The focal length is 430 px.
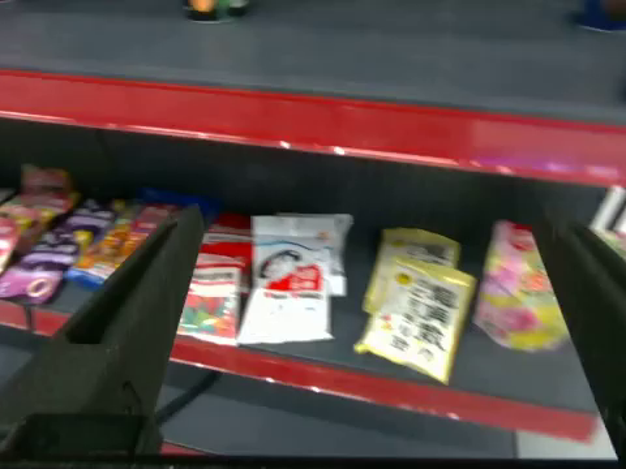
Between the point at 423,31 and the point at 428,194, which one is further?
the point at 428,194

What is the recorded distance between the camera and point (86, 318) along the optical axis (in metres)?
0.085

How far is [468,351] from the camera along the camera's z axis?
2.041 ft

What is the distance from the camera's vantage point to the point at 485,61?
351 millimetres

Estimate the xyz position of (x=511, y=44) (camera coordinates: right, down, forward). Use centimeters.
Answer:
(18.2, -17.2, 38.1)

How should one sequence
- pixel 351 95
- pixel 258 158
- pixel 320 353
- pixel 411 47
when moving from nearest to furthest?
pixel 351 95 → pixel 411 47 → pixel 320 353 → pixel 258 158

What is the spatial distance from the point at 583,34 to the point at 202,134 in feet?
1.199

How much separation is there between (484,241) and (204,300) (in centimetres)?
49.9

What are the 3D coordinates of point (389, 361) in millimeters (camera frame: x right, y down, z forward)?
(112, 184, 613)

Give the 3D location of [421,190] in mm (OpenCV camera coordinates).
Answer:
(190, -74, 730)

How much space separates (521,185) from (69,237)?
2.639ft

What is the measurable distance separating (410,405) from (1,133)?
36.49 inches

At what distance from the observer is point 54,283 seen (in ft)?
2.438

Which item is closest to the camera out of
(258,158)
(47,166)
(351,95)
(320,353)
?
(351,95)

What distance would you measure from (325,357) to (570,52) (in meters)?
0.475

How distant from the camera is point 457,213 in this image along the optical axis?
74.5 cm

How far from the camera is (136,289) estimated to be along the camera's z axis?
9.4cm

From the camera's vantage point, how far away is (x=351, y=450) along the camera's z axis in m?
0.913

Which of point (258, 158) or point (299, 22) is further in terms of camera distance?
point (258, 158)

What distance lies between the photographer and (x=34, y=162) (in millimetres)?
926

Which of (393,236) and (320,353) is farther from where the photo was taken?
(393,236)

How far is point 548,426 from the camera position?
0.572m

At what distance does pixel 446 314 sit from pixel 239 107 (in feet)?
1.516
